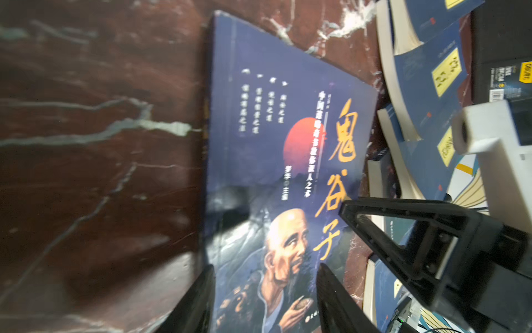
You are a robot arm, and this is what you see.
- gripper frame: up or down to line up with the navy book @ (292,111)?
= Up.
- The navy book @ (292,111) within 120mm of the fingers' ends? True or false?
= True.
